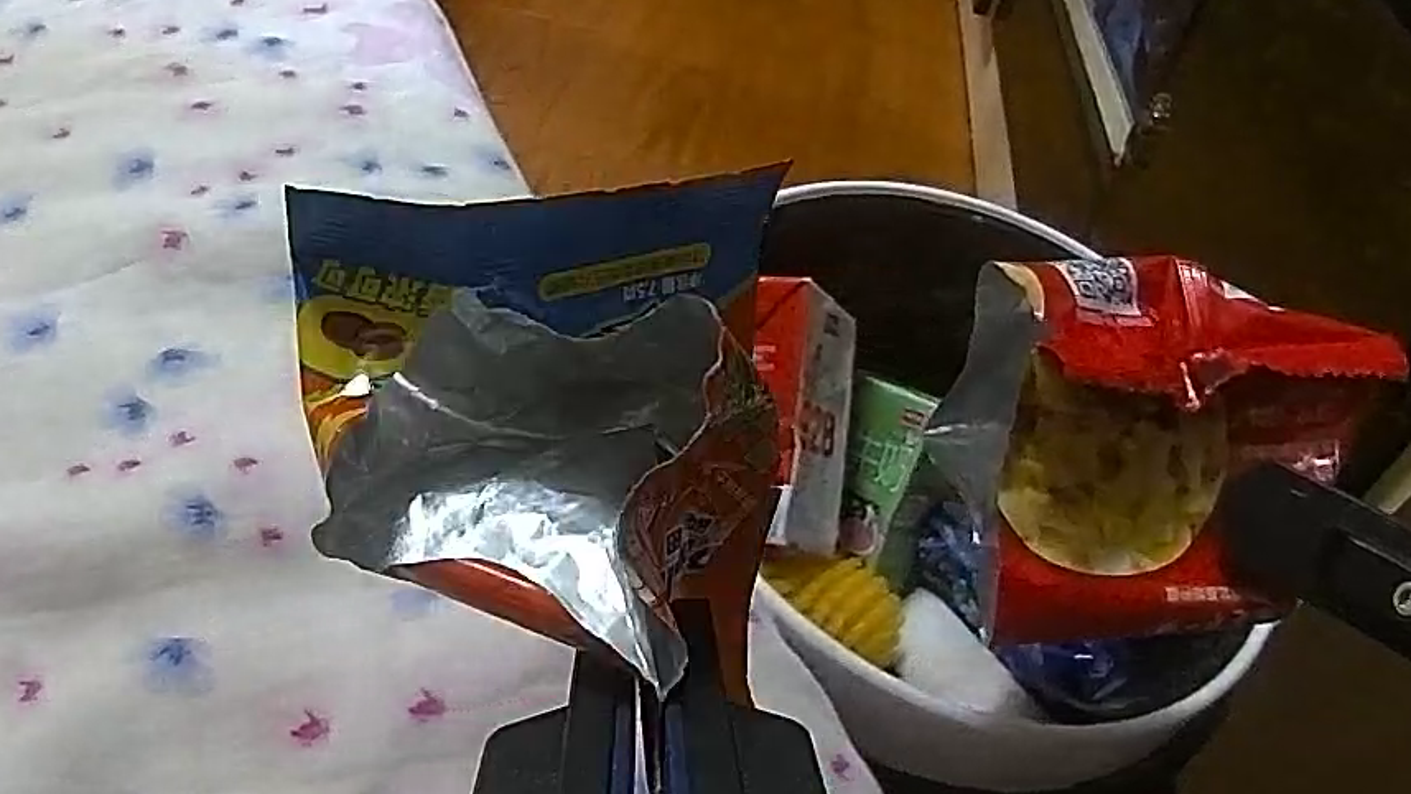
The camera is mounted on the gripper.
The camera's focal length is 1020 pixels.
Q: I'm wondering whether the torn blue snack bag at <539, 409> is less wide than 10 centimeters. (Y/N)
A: Y
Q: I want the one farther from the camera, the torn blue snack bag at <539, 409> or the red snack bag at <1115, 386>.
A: red snack bag
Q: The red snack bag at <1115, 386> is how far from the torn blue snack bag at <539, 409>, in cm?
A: 9.4
